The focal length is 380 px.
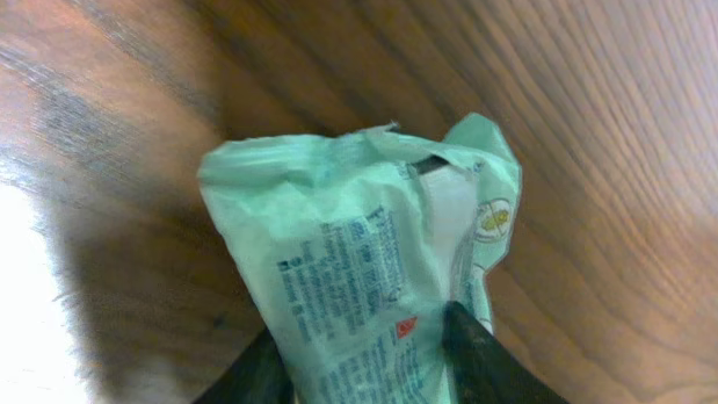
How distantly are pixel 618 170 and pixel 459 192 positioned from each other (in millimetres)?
122

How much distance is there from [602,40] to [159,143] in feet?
0.51

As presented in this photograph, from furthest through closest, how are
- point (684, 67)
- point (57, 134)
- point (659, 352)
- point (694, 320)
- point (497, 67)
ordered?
point (694, 320)
point (659, 352)
point (684, 67)
point (497, 67)
point (57, 134)

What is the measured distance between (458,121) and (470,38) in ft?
0.08

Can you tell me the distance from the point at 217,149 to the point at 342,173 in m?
0.03

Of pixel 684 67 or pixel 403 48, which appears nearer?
pixel 403 48

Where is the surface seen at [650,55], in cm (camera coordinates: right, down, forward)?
(12.3, -6.2, 15.8)

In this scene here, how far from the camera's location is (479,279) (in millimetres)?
103

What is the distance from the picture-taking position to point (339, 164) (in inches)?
3.20

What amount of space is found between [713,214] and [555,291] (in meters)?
0.16

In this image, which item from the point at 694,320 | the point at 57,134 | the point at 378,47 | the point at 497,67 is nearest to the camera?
the point at 57,134

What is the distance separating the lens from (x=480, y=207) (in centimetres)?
9.5

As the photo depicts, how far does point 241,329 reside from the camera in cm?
9.2

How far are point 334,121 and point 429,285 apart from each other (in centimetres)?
4.5

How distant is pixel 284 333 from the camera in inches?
2.80

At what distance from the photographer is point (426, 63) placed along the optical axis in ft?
0.34

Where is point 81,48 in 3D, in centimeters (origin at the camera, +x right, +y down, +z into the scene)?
(-4.9, -2.7, 6.5)

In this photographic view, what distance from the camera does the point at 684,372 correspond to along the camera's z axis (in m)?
0.28

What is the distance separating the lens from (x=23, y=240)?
67 millimetres

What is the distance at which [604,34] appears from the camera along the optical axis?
0.14 metres

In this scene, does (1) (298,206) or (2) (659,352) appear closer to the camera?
(1) (298,206)

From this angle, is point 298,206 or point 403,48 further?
point 403,48

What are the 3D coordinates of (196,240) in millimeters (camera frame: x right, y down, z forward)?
(-36, 9, 82)
